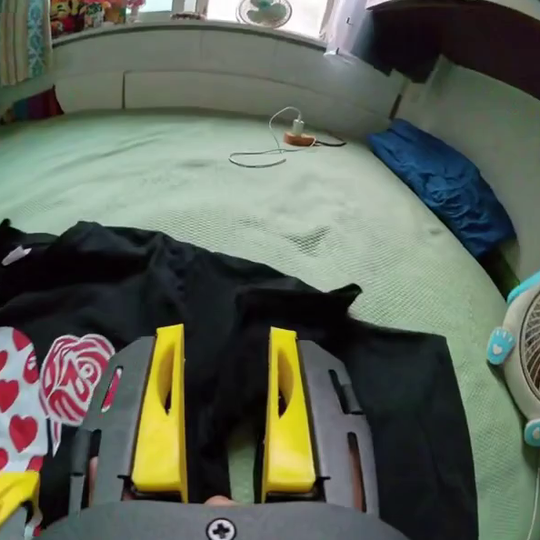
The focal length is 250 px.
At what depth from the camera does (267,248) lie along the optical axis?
386mm

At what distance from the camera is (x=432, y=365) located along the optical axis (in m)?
0.286

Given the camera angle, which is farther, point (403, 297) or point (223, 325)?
point (403, 297)

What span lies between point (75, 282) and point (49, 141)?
87.8 cm

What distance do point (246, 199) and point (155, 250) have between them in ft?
0.792

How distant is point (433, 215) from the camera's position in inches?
29.91

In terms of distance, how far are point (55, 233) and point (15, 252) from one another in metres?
0.100

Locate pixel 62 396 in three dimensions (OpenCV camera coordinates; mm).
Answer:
(-196, 109, 161)

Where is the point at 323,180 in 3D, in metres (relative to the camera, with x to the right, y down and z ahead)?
(0.145, -0.244, 0.673)

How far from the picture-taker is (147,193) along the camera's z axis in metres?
0.453

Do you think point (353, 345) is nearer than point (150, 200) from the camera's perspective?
Yes

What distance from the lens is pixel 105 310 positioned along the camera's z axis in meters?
0.236

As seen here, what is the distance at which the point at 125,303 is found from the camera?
0.815 ft

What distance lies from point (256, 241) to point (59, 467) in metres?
0.379

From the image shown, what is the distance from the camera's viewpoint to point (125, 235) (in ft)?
1.035

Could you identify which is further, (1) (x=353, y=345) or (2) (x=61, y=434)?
(1) (x=353, y=345)

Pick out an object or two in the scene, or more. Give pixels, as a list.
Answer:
- blue cloth [441, 182]

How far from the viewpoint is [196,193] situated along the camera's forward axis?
18.85 inches
